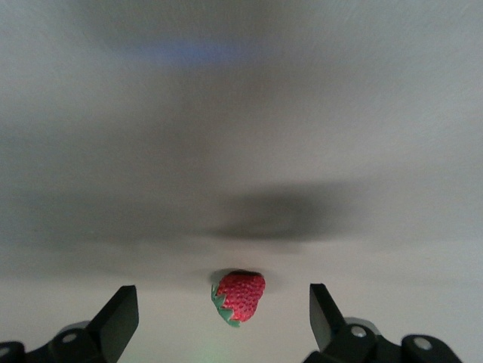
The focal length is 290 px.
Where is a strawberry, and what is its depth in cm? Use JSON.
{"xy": [235, 296], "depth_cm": 19.5}
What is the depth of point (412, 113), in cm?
13.4
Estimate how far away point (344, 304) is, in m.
0.227
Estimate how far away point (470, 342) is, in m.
0.254
